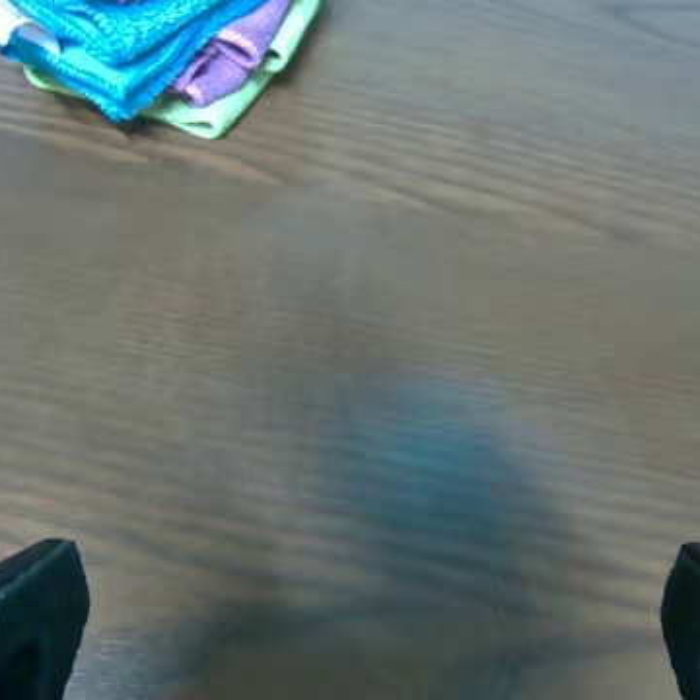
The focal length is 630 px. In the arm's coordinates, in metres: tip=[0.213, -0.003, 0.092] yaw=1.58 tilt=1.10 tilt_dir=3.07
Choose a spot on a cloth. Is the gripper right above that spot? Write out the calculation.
Cloth: at (104, 65)
Spot straight below the gripper: (309, 686)
Error right in the image ~ -0.103 m
Error up in the image ~ 0.219 m
Image right, in the arm's axes = (cos(yaw), sin(yaw)) = (cos(1.58), sin(1.58)) = (-0.009, 1.000)
Image up, in the arm's axes = (-sin(yaw), cos(yaw)) = (-1.000, -0.009)
Move = error right * image right + error up * image up = -0.103 * (-0.009, 1.000) + 0.219 * (-1.000, -0.009) = (-0.218, -0.105) m
New position = tip + move = (0.213, -0.003) + (-0.218, -0.105) = (-0.005, -0.108) m
Distance to move = sqrt((-0.218)**2 + (-0.105)**2) = 0.242 m
Lined up (within 0.02 m)? 0.242 >= 0.02, so no
